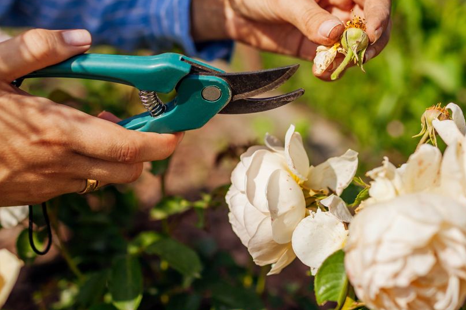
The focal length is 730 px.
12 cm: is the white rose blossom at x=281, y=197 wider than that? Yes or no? no
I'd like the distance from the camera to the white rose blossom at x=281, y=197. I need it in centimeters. I'd estimate 34.1 cm.
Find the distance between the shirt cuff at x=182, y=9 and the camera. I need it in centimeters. Close to 55.1 cm.
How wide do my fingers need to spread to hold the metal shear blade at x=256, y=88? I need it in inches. Somewhere near 0.9 in.
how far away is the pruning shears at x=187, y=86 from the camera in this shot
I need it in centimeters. I'd say 40.7 cm.
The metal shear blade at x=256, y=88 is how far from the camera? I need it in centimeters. It's roughly 41.8 cm from the lens.
